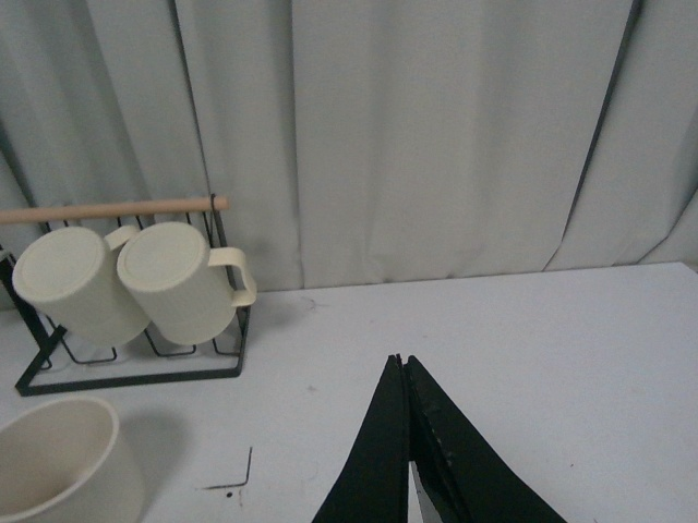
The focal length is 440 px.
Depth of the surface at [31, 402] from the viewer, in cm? 44.1
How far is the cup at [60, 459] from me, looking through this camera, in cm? 34.7
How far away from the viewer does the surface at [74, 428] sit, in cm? 34.0
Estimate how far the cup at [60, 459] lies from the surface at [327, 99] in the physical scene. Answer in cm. 38.6
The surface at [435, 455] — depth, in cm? 7.1
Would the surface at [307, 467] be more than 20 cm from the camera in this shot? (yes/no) Yes.
